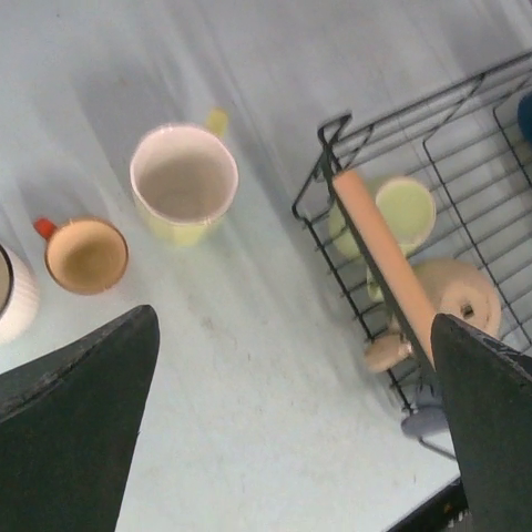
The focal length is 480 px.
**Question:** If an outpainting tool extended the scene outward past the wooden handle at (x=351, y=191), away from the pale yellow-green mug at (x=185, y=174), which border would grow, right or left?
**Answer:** right

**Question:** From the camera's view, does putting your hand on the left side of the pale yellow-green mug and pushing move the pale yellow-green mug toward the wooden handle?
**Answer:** yes

